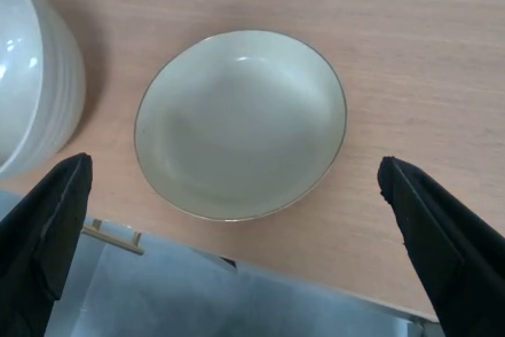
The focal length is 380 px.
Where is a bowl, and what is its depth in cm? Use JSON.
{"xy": [241, 120], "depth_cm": 25.2}
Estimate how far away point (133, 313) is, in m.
1.01
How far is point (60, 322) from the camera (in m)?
1.01
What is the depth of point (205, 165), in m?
0.25
